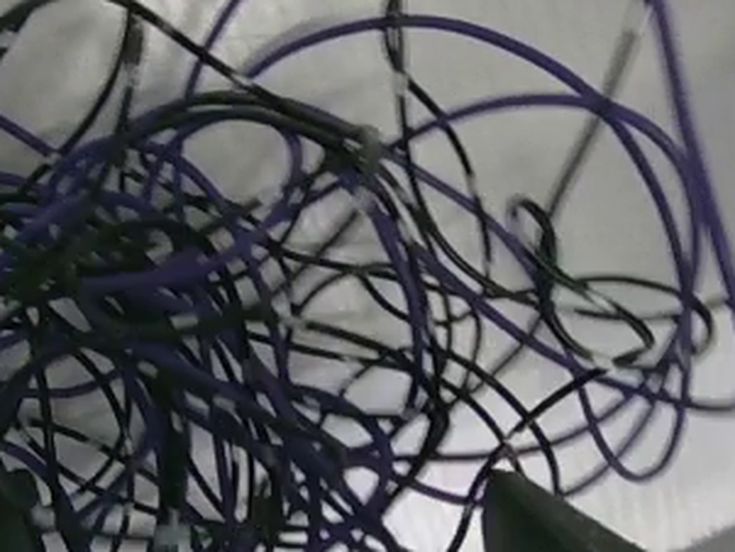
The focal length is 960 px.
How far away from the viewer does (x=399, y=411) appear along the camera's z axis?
7.49 inches

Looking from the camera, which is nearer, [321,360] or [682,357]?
[321,360]

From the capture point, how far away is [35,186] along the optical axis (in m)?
0.149

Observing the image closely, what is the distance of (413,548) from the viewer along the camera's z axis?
0.203 metres

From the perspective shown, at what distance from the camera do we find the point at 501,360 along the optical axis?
19.7 centimetres

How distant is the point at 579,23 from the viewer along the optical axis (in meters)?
0.183

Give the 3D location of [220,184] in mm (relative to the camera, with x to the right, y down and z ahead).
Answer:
(-25, -16, 165)

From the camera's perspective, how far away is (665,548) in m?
0.230

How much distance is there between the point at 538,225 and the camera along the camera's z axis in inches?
7.53

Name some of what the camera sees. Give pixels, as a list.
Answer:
- cables (213,394)

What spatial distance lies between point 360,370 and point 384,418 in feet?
0.036

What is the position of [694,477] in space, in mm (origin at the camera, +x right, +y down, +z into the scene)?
(75, 47, 226)

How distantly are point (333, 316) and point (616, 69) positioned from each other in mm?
70

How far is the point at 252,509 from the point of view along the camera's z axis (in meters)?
0.161

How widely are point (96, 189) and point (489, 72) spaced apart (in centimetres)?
7.7

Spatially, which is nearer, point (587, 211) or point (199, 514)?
point (199, 514)

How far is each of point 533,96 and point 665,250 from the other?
46mm
